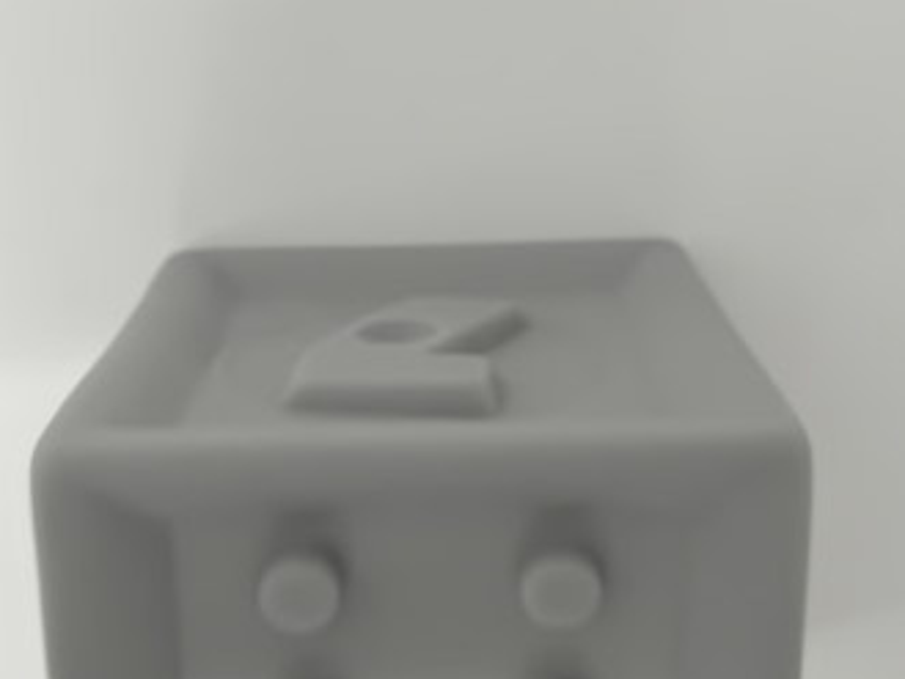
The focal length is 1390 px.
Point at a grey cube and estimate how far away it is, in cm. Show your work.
Position in the image: (424, 531)
Endpoints: (45, 599), (801, 599)
Apparent size = 801 - 45 = 756 px
Real size ≈ 5.6 cm
Depth = focal length · real size / apparent size = 1390 · 5.6 / 756 = 10.3 cm
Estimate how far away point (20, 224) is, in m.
0.148
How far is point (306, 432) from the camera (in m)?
0.102
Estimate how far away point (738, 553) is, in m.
0.104
